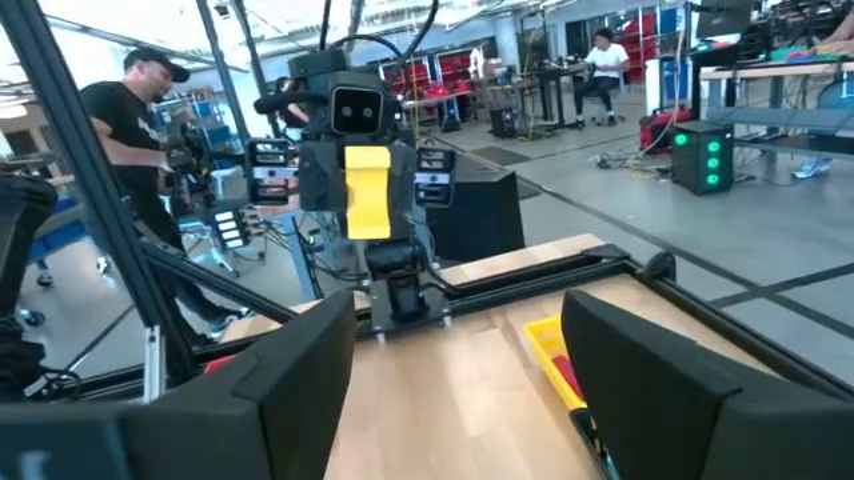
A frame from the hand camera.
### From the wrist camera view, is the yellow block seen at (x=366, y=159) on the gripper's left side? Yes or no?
yes

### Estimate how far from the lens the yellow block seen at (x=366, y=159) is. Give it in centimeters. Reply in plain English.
Roughly 32 cm.

